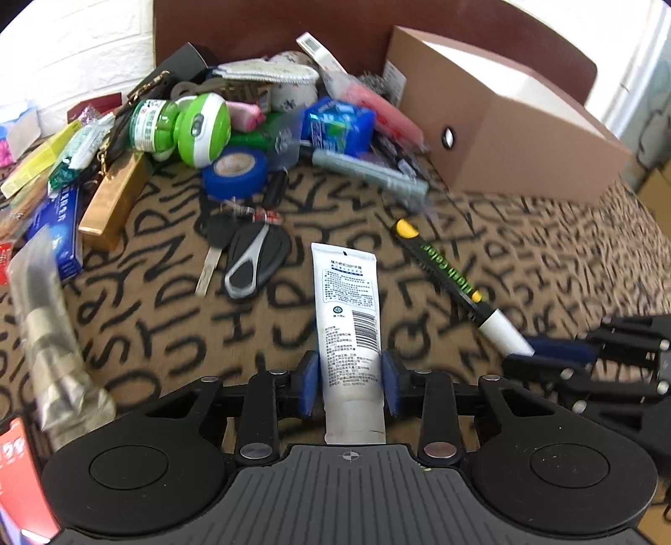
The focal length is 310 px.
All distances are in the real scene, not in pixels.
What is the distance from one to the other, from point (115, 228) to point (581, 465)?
0.280 metres

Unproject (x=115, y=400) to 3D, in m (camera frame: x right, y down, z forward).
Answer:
(-0.130, 0.065, 0.130)

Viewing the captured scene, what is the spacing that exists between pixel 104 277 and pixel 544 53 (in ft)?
2.441

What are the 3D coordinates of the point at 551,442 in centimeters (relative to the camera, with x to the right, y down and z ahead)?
(4.6, 3.6, 5.3)

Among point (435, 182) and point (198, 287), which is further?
point (435, 182)

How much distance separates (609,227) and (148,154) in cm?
60.4

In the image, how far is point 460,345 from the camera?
19.1 cm

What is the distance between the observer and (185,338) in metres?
0.164

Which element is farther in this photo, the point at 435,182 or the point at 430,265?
the point at 435,182

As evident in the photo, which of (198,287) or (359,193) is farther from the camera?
(359,193)

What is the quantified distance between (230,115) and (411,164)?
0.176m

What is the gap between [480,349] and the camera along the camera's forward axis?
19.2 centimetres

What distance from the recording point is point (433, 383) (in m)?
0.094

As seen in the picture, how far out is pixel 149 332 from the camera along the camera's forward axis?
6.32 inches

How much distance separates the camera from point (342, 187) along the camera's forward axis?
0.877 feet

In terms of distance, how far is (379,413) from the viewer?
0.440 feet

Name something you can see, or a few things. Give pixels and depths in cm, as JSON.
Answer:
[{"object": "brown cardboard box", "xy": [503, 122], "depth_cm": 23.3}, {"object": "white tube", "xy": [345, 305], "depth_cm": 15.3}, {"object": "green-capped bottle", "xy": [184, 125], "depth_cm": 18.6}]

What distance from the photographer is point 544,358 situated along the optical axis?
0.158 meters
